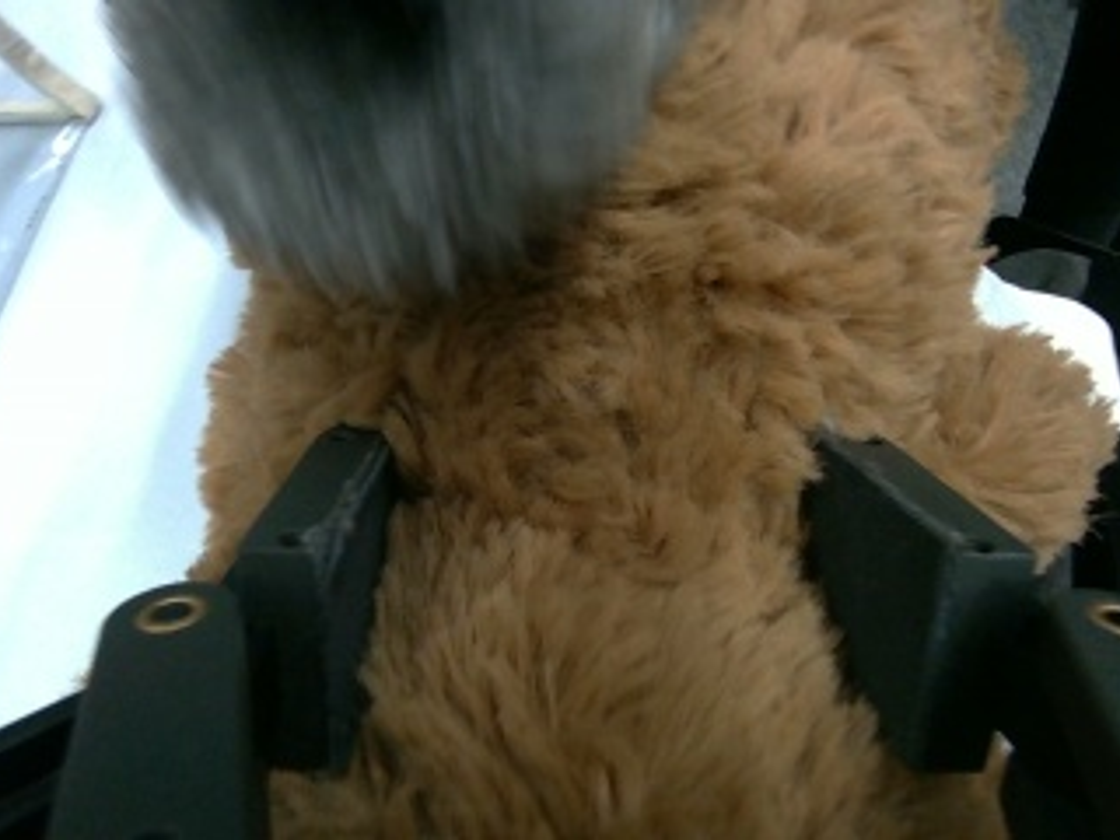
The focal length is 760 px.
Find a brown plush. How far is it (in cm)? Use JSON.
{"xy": [610, 526], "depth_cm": 8.9}
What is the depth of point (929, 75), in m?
0.110
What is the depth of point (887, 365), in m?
0.097
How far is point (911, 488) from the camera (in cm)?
8.2
